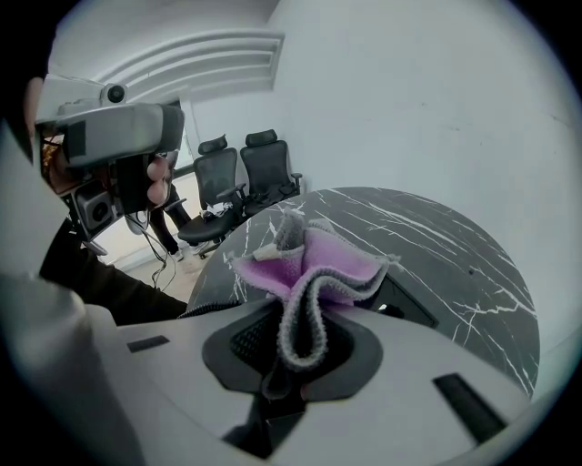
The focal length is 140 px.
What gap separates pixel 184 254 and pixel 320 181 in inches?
70.34

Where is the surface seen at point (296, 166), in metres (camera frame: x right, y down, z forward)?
(0.028, -0.667, 1.296)

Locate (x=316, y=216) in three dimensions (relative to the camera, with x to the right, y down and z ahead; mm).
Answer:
(64, -46, 381)

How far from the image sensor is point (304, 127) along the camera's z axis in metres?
0.966

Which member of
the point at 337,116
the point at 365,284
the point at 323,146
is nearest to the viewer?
the point at 365,284

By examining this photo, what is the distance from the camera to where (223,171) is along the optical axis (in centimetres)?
115.4

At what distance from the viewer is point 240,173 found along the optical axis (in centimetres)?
139.0

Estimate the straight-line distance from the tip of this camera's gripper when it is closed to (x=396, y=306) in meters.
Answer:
0.169

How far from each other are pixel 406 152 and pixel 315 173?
73.1 centimetres

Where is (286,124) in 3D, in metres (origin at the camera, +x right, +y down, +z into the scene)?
(-0.073, -1.091, 1.170)

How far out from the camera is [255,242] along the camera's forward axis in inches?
12.59

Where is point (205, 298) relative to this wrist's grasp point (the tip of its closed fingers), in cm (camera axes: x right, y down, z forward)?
(-15.0, 6.3, 9.7)

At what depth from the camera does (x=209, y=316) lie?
63 millimetres

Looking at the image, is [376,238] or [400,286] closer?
[400,286]

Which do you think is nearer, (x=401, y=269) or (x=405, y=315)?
(x=405, y=315)

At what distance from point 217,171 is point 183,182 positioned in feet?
2.457

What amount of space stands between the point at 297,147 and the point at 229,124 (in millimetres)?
805

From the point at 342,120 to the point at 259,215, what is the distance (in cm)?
73.2

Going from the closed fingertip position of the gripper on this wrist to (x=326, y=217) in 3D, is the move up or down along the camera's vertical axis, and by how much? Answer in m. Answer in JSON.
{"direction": "up", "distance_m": 0.095}

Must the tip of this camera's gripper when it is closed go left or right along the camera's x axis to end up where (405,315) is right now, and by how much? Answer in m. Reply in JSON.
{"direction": "right", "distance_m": 0.160}

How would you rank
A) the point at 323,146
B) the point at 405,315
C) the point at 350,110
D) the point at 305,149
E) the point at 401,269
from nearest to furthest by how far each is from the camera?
1. the point at 405,315
2. the point at 401,269
3. the point at 350,110
4. the point at 323,146
5. the point at 305,149

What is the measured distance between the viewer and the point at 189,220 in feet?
3.726

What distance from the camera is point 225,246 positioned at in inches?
12.57

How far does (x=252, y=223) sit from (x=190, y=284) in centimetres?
123.1

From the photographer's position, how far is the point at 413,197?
0.421m

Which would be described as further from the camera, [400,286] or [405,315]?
[400,286]

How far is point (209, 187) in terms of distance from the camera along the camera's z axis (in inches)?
46.71
